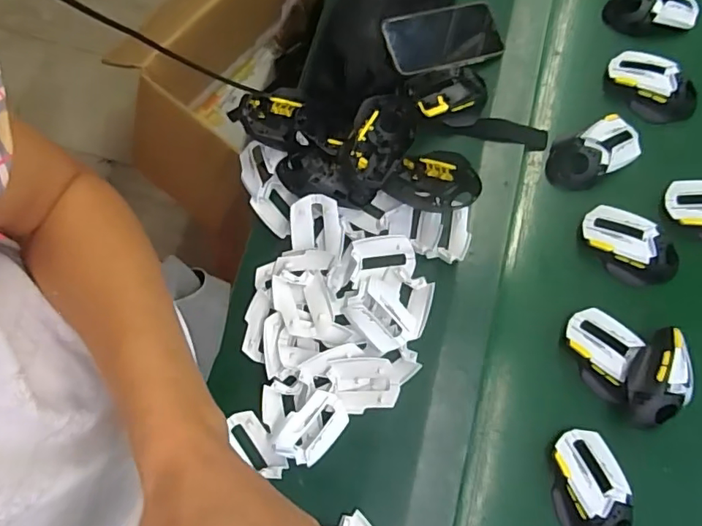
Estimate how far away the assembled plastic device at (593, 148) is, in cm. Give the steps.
Edges: (546, 178), (637, 132)
Physical span ≈ 12.6 cm
Span in the image = √((637 - 546)² + (178 - 132)²) = 102 px
Focal length ≈ 530 px
Distance from the camera = focal length · physical span / span in the image = 530 · 12.6 / 102 = 65.5 cm
